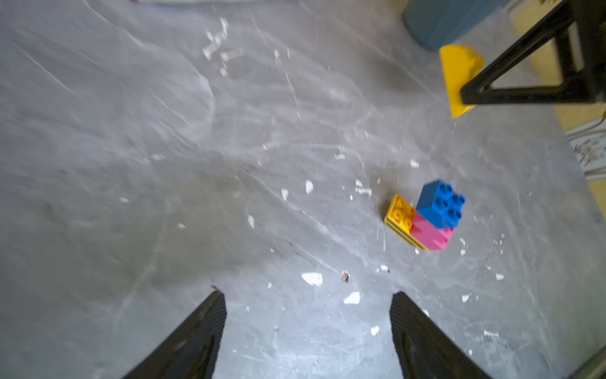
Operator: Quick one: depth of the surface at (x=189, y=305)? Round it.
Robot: 7 in
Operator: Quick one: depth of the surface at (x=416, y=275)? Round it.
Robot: 10 in
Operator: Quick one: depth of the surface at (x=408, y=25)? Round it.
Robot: 15 in
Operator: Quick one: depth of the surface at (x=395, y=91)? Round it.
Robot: 13 in
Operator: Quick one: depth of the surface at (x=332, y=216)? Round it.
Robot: 9 in
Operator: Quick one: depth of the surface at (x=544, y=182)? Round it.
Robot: 16 in
